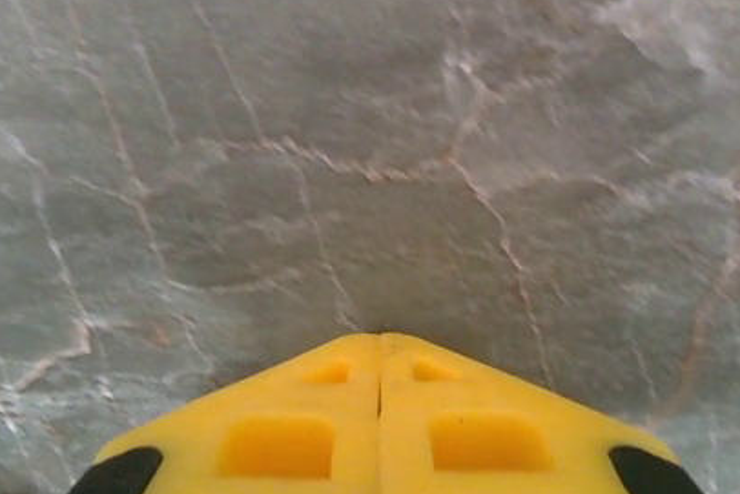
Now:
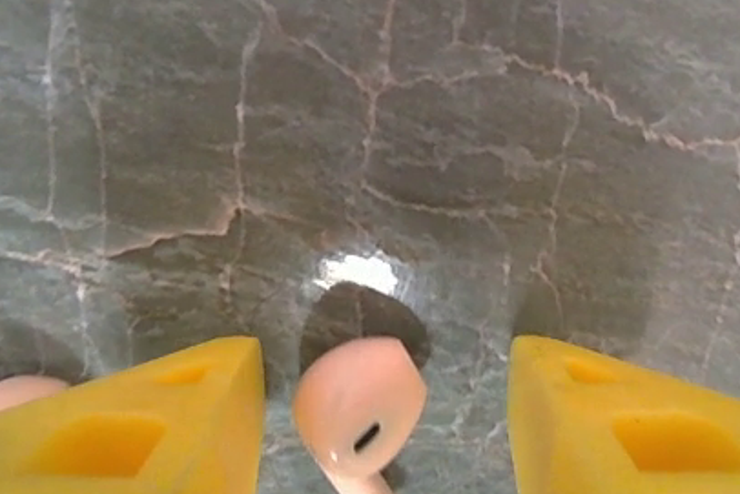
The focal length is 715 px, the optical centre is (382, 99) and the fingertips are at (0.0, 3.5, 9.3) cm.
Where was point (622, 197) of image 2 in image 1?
[380, 237]
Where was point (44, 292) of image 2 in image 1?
out of view
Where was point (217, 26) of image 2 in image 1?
[9, 186]
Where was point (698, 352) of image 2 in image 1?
[535, 365]
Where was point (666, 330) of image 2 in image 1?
[491, 351]
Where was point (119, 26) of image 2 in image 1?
out of view
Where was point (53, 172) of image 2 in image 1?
out of view
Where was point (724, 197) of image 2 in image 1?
[470, 212]
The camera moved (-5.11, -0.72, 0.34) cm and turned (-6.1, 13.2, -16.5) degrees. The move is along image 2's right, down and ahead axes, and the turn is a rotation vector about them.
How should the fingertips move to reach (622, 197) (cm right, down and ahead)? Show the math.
Same point in image 1: (380, 237)
Lens distortion: small
With the camera's turn undone = (380, 237) rotated by (6.1, -13.2, 16.5) degrees = (186, 133)
Shift in x = 186 - 622 = -436 px
Pixels from centre = 186 - 382 = -196 px
Depth = (focal length × move right - pixels from centre × move ahead) / shift = (715 × (-5.11) - (-196) × 0.34) / (-436) = (-3653.65 - (-66.64)) / (-436) = -3587.01 / (-436) = 8.2 cm
Right of the camera = (x - centre x) × depth / focal length = (622 - 382) × 8.2 / 715 = 2.8 cm
Down from the camera = (y - centre y) × depth / focal length = (197 - 99) × 8.2 / 715 = 1.1 cm
From the fingertips = (right, down, depth) - fingertips = (2.8, 1.1, 8.2) - (0.0, 3.5, 9.3) = (2.8, -2.4, -1.1) cm
Between the fingers? no
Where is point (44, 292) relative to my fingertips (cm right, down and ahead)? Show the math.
Same point in image 1: out of view, so can't triangulate
Depth ≈ 9.1 cm
Right of the camera = (x - centre x) × depth / focal length = (44 - 382) × 9.1 / 715 = -4.3 cm
Down from the camera = (y - centre y) × depth / focal length = (292 - 99) × 9.1 / 715 = 2.5 cm
From the fingertips = (right, down, depth) - fingertips = (-4.3, 2.5, 9.1) - (0.0, 3.5, 9.3) = (-4.3, -1.0, -0.2) cm
Between the fingers? maybe
